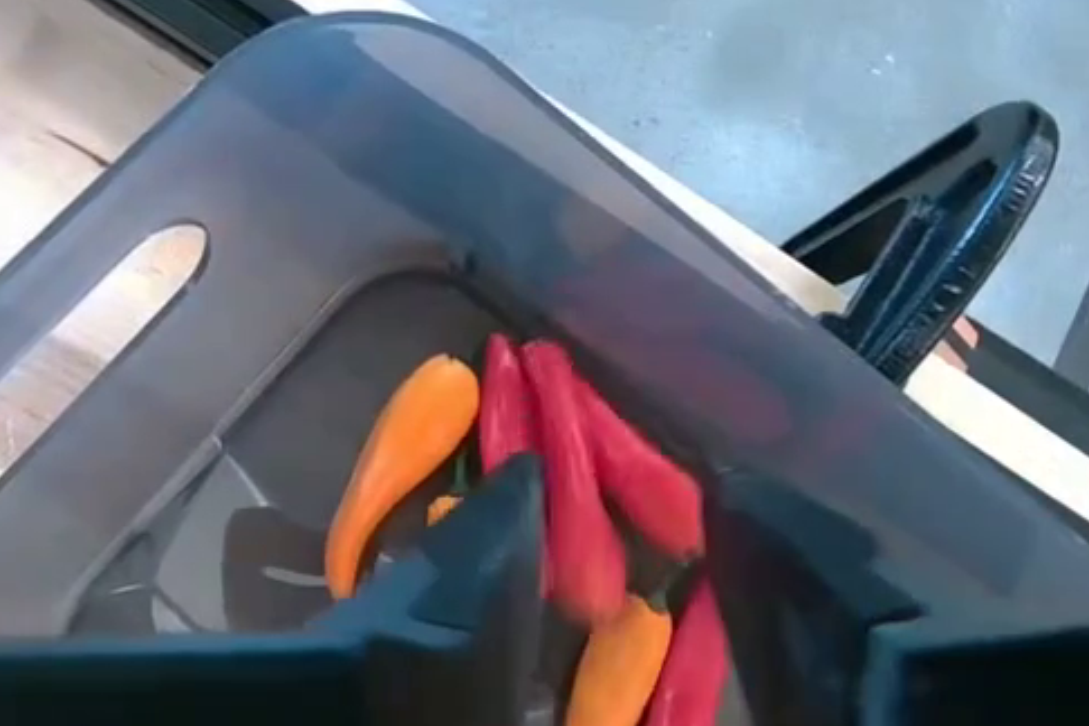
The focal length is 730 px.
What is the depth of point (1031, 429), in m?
0.19
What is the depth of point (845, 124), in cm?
120.2
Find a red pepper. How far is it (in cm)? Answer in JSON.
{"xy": [585, 545], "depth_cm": 14.5}
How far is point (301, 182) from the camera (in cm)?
17.1
